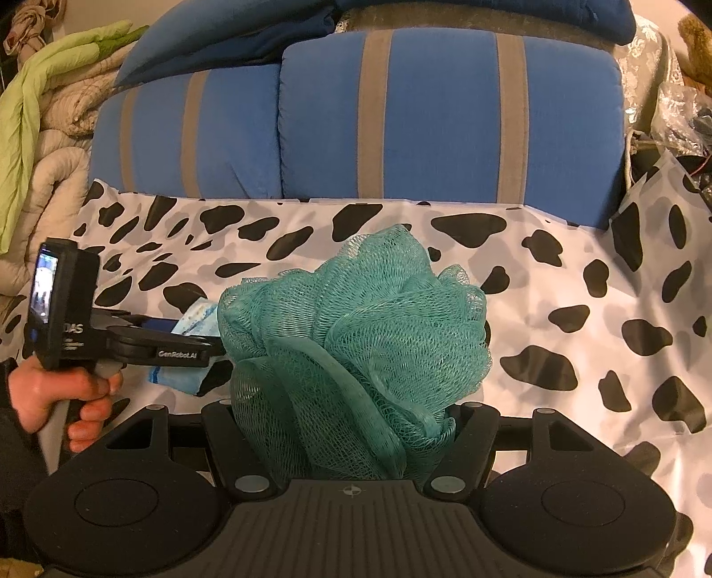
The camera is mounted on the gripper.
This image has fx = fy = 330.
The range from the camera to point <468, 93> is 38.5 cm.
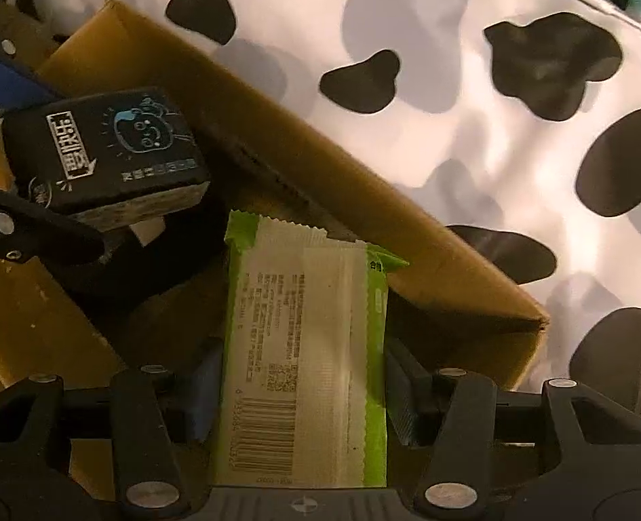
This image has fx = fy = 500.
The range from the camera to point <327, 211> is 23.9 cm.
